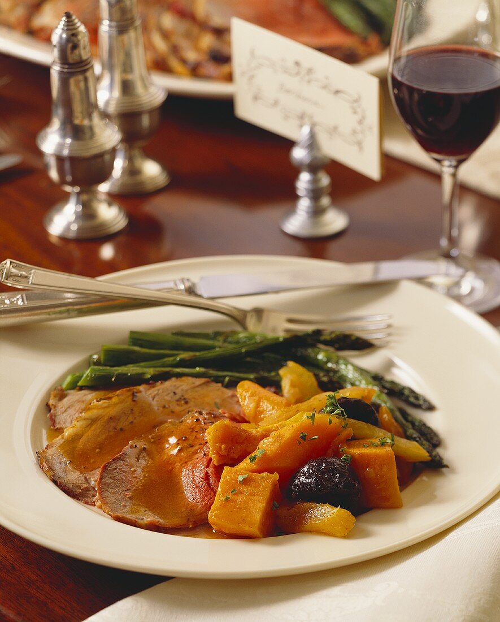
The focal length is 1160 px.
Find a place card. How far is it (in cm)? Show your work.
Position in the image: (307, 95)
Edge pixels: (231, 38), (380, 147)
Apparent size = √((380 − 231)² + (147 − 38)²) = 185 px
True size ≈ 10.7 cm
Distance = focal length × true size ÷ apparent size = 1160 × 10.7 ÷ 185 = 67.1 cm
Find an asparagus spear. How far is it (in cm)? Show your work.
Position in the image: (308, 337)
Edge pixels: (172, 334), (371, 343)
Apparent size = √((371 − 172)² + (343 − 334)²) = 199 px
True size ≈ 9.9 cm
Distance = focal length × true size ÷ apparent size = 1160 × 9.9 ÷ 199 = 57.7 cm
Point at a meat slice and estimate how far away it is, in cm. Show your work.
Position in the image: (124, 428)
Edge pixels: (43, 469), (214, 383)
Apparent size = √((214 − 43)² + (469 − 383)²) = 191 px
True size ≈ 8.3 cm
Distance = focal length × true size ÷ apparent size = 1160 × 8.3 ÷ 191 = 50.4 cm
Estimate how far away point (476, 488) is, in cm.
48.0
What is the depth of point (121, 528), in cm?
45.7
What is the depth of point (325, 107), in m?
0.668
